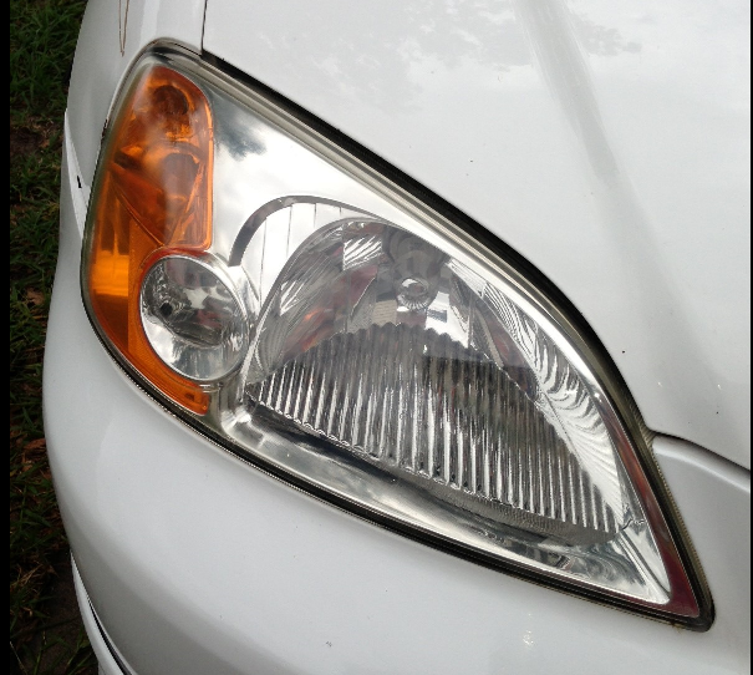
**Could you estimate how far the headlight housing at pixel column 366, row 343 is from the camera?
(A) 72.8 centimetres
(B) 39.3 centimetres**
(A) 72.8 centimetres

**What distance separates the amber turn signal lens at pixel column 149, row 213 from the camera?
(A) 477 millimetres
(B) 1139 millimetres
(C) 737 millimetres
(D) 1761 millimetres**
(C) 737 millimetres

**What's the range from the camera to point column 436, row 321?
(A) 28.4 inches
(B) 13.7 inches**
(A) 28.4 inches

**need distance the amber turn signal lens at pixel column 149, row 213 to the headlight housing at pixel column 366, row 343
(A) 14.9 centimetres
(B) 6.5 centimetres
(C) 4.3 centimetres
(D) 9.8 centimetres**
(A) 14.9 centimetres

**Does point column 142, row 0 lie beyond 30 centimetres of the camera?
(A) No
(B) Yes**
(B) Yes

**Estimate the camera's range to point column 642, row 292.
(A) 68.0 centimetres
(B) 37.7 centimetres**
(A) 68.0 centimetres

